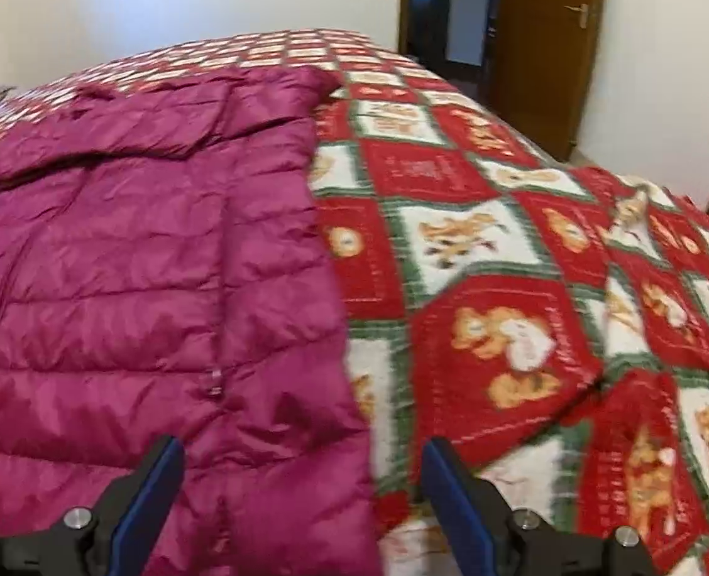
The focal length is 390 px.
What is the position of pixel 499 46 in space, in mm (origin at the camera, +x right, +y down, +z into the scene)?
(1052, -1688, 2166)

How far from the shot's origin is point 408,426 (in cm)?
13.8

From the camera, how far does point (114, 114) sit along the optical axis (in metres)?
0.294

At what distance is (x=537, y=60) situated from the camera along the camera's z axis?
185.2 cm

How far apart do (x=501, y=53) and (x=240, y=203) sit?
2752mm

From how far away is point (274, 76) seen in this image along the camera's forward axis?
0.344 meters

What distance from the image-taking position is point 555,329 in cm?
15.2

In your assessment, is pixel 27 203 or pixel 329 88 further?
pixel 329 88

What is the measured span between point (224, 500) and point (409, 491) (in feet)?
0.214

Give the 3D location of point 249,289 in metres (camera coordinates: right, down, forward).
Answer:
(-0.048, 0.000, 0.174)

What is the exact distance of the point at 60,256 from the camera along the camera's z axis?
0.175 m

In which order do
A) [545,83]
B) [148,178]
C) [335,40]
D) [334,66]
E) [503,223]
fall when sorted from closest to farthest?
[503,223] < [148,178] < [334,66] < [335,40] < [545,83]

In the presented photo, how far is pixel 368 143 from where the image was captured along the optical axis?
309mm

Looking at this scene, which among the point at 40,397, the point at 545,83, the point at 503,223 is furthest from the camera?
the point at 545,83

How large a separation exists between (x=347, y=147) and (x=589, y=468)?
0.900 feet

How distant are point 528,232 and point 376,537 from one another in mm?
176

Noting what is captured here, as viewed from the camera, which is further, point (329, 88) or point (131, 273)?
point (329, 88)

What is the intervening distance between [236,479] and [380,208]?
176mm

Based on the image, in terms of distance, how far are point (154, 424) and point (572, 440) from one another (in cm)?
15.2

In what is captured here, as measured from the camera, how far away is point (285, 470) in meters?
0.122

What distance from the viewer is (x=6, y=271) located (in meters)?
0.166

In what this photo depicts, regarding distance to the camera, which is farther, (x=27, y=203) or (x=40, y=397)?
(x=27, y=203)

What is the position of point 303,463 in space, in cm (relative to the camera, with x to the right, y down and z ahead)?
(-1.7, 6.0, 12.2)
